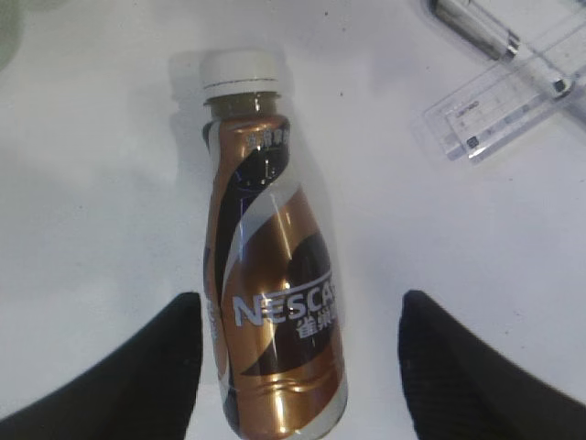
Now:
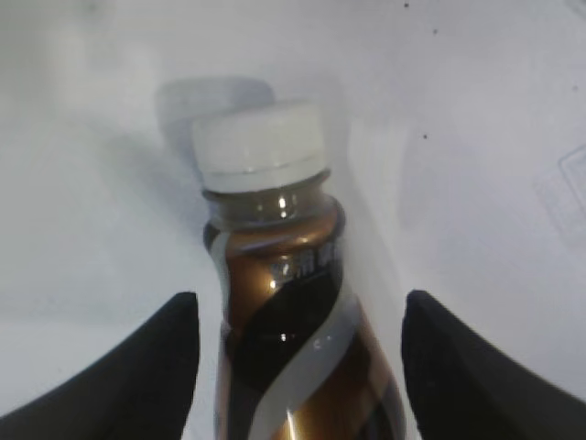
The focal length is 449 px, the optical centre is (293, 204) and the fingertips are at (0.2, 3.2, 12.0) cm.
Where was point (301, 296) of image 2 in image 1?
[263, 158]
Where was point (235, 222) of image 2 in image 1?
[224, 116]
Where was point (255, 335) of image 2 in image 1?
[235, 181]
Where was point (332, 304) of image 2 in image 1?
[282, 167]
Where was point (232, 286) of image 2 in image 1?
[221, 153]
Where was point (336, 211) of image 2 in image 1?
[283, 116]
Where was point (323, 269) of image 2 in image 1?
[277, 146]
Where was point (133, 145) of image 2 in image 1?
[152, 92]
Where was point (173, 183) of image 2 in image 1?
[175, 121]
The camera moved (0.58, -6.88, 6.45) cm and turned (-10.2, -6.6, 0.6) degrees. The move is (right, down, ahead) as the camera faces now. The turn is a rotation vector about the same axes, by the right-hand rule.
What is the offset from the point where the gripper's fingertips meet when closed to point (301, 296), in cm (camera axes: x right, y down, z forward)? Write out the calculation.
Match in image 1: (263, 158)
Lens distortion: small
Corrected for the turn = (263, 158) rotated by (10.2, 6.6, -0.6) degrees = (314, 75)
Disparity in y = 75 − 296 = -221 px
Pixels from centre = 75 − 204 = -129 px
Depth = (focal length × move down − pixels from centre × move ahead) ÷ disparity = (449 × (-6.88) − (-129) × 6.45) ÷ (-221) = (-3089.12 − (-832.05)) ÷ (-221) = -2257.07 ÷ (-221) = 10.2 cm
Right of the camera = (x − centre x) × depth ÷ focal length = (301 − 293) × 10.2 ÷ 449 = 0.2 cm
Down from the camera = (y − centre y) × depth ÷ focal length = (296 − 204) × 10.2 ÷ 449 = 2.1 cm
From the fingertips = (right, down, depth) − fingertips = (0.2, 2.1, 10.2) − (0.2, 3.2, 12.0) = (0.0, -1.1, -1.8) cm
Between the fingers? maybe
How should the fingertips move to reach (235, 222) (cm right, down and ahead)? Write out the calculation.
Match in image 1: (224, 116)
Lens distortion: small
Corrected for the turn = (224, 116) rotated by (10.2, 6.6, -0.6) degrees = (273, 31)
Disparity in y = 31 − 222 = -191 px
Pixels from centre = 31 − 204 = -173 px
Depth = (focal length × move down − pixels from centre × move ahead) ÷ disparity = (449 × (-6.88) − (-173) × 6.45) ÷ (-191) = (-3089.12 − (-1115.85)) ÷ (-191) = -1973.27 ÷ (-191) = 10.3 cm
Right of the camera = (x − centre x) × depth ÷ focal length = (235 − 293) × 10.3 ÷ 449 = -1.3 cm
Down from the camera = (y − centre y) × depth ÷ focal length = (222 − 204) × 10.3 ÷ 449 = 0.4 cm
From the fingertips = (right, down, depth) − fingertips = (-1.3, 0.4, 10.3) − (0.2, 3.2, 12.0) = (-1.5, -2.8, -1.7) cm
Between the fingers? no
